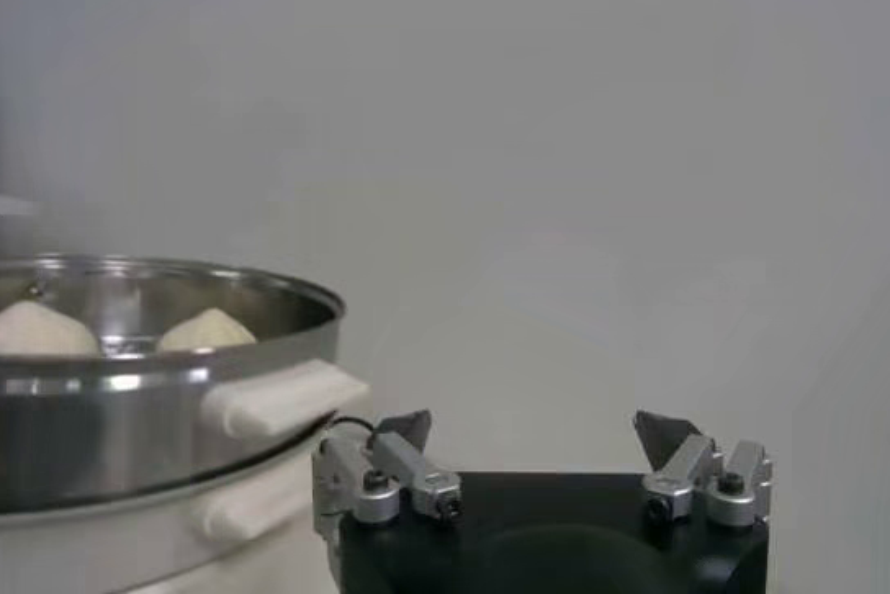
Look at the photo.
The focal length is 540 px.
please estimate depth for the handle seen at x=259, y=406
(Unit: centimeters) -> Around 27.2 cm.
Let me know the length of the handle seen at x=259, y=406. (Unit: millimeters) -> Around 87 mm.
